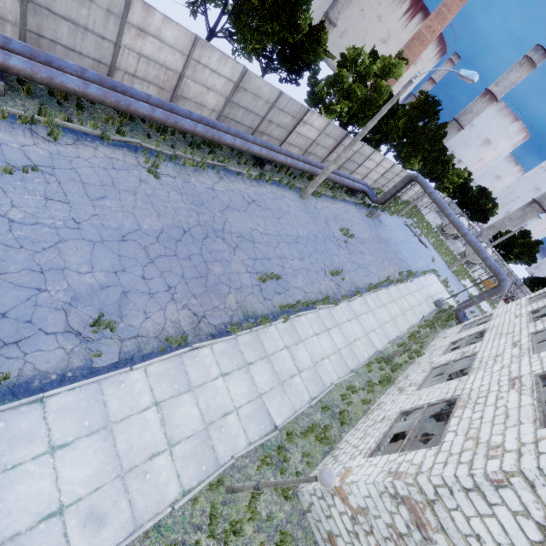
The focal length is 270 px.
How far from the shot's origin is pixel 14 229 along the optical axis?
687 centimetres

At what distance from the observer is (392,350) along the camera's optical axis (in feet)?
49.7

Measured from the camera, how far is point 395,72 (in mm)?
28578

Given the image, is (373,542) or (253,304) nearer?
(373,542)

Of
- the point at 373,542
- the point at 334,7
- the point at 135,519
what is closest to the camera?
the point at 135,519

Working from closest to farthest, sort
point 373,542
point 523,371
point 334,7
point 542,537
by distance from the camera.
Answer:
point 542,537
point 373,542
point 523,371
point 334,7

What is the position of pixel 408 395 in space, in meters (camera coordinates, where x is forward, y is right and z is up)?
(10.54, 5.22, -4.73)

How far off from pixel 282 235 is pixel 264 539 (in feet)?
38.5

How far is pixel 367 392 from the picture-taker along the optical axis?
11750 millimetres

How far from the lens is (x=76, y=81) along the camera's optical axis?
9.44 metres

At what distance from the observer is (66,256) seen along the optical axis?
23.9 ft

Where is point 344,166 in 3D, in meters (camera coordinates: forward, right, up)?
(27.38, 7.14, 10.65)

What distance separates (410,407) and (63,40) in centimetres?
1859

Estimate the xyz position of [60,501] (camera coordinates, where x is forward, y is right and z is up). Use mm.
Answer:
(4898, -3819, -4095)

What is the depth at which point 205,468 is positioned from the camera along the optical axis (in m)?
6.54

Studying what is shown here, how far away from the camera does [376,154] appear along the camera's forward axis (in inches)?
1110

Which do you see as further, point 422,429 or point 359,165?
point 359,165

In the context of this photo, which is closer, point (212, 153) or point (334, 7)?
point (212, 153)

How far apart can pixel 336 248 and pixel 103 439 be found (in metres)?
15.4

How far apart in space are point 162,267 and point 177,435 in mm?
4908

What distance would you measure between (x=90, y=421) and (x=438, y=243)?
147ft

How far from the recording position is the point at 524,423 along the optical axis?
5.32m

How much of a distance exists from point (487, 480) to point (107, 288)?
9.03 meters
